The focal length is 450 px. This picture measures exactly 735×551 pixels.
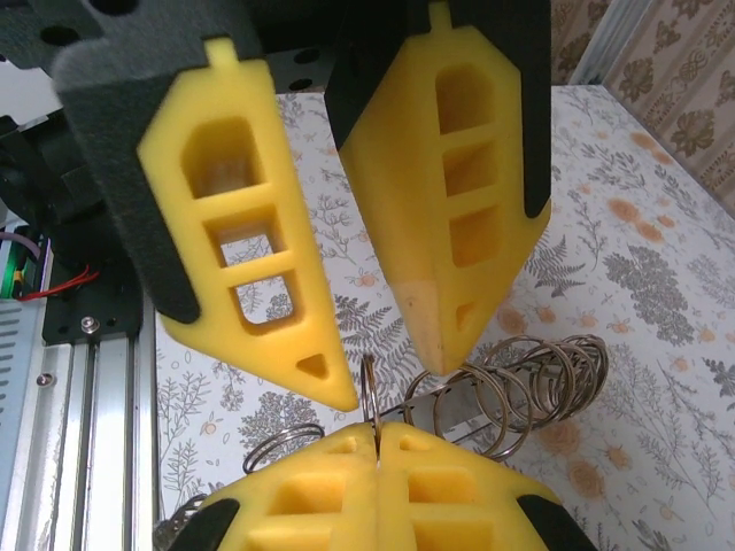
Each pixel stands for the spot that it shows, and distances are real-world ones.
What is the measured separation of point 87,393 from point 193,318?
342 millimetres

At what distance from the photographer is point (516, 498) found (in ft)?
0.20

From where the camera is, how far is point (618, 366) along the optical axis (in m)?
0.42

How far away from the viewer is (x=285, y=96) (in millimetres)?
605

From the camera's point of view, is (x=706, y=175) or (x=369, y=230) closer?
(x=369, y=230)

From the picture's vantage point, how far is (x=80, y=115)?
2.21 inches

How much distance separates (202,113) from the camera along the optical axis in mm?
61

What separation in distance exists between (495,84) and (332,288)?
0.36m

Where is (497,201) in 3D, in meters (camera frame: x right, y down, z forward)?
(0.023, -0.013, 0.082)

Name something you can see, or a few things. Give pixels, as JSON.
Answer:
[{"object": "keyring", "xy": [370, 396]}]

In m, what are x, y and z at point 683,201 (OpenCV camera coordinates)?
(0.418, -0.098, 0.592)

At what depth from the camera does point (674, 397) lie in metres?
0.41

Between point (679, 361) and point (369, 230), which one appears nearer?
point (369, 230)

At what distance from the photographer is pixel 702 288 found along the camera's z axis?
50.0cm

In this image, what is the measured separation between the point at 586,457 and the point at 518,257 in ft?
1.15

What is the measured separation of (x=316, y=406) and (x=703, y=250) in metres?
0.50

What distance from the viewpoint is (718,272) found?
20.43 inches

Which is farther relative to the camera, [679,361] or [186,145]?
[679,361]
